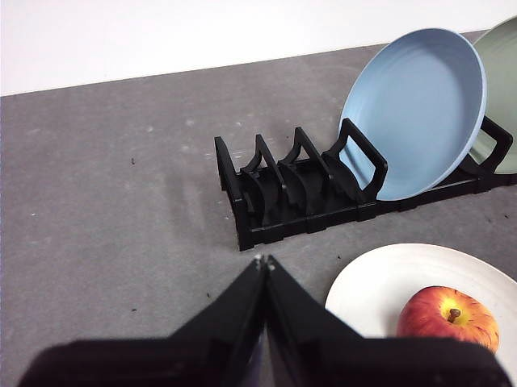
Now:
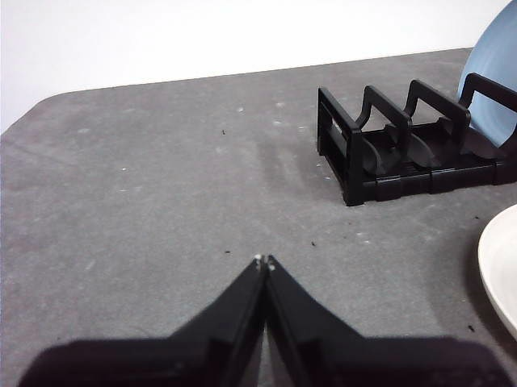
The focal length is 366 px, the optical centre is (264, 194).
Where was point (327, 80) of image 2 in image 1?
[236, 89]
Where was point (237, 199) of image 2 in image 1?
[144, 248]
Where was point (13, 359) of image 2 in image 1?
out of view
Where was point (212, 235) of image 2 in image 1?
[120, 292]
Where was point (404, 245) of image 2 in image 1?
hidden
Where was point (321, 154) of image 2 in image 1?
[223, 189]
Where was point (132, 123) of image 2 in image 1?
[38, 150]
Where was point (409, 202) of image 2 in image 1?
[290, 244]
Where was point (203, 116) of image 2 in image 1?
[112, 139]
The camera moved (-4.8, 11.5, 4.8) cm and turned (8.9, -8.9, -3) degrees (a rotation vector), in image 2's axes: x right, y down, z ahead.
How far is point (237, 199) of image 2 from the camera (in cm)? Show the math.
Same point in image 1: (144, 248)
Lens distortion: small
Corrected for the turn = (144, 248) rotated by (-8.9, 8.9, 3) degrees = (197, 300)
Disparity in y = 300 - 199 = 101 px
Pixels from centre = 300 - 194 = 106 px
Depth = (focal length * move down - pixels from centre * move ahead) / disparity = (366 * 11.5 - 106 * 4.8) / 101 = (4209 - 508.8) / 101 = 3700.2 / 101 = 36.6 cm
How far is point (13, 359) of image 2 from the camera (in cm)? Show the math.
Same point in image 1: out of view, so can't triangulate
Depth by eye ~ 23.9 cm
